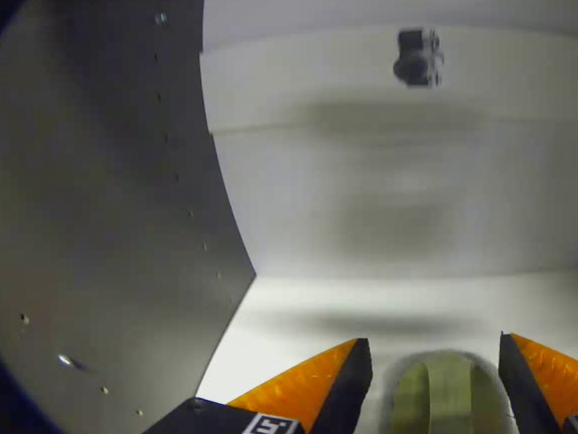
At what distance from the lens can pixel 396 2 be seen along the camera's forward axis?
164 millimetres

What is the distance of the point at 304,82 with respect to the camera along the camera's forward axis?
0.21 meters

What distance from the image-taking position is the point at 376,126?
21.2cm

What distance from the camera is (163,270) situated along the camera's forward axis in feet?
0.70

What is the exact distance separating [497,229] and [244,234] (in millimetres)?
221

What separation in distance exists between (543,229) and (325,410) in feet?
0.79

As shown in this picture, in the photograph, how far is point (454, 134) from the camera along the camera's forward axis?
0.20 meters

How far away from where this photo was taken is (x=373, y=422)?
16.1 cm

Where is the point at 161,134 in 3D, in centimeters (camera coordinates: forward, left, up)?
(21.0, 9.3, 6.0)

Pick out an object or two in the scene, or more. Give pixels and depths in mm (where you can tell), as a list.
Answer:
- cabinet floor [428,304]: 240 mm
- small dark blurred fitting [418,56]: 176 mm
- lighter horizontal band [285,79]

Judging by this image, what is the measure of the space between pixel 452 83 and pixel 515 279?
202mm

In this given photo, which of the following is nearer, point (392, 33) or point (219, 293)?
point (392, 33)

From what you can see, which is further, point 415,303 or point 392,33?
point 415,303

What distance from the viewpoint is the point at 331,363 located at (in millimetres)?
123

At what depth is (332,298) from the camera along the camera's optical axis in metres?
0.27

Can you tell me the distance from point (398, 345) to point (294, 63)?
0.24m

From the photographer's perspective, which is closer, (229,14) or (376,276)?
(229,14)

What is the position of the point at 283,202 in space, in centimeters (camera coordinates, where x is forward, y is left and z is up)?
(27.1, 0.4, 1.3)
